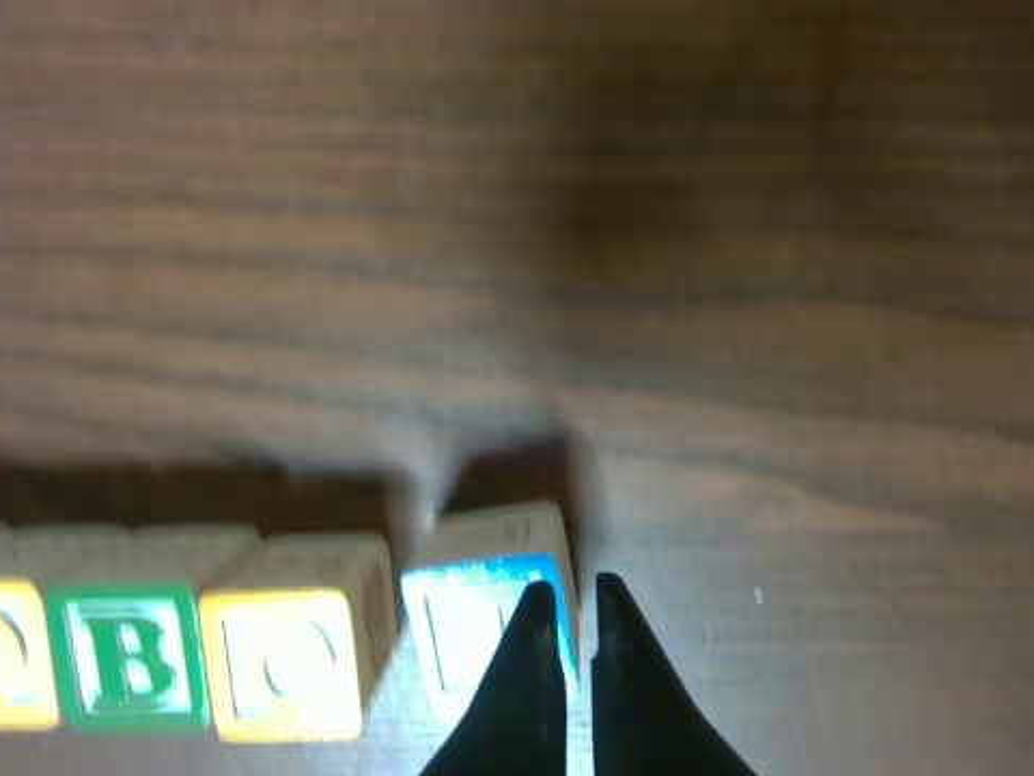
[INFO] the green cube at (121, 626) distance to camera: 13.4 centimetres.
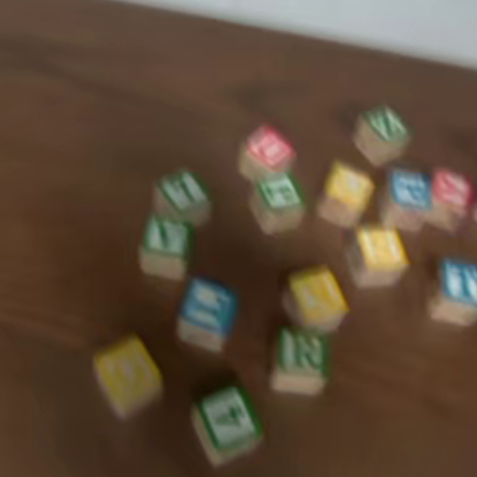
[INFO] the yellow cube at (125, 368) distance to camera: 37.3 centimetres.
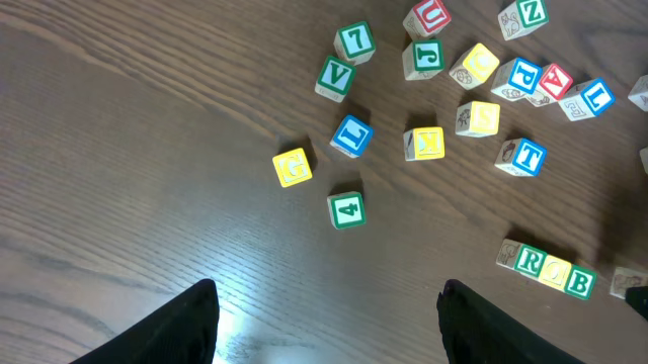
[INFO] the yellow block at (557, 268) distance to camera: 33.5 centimetres.
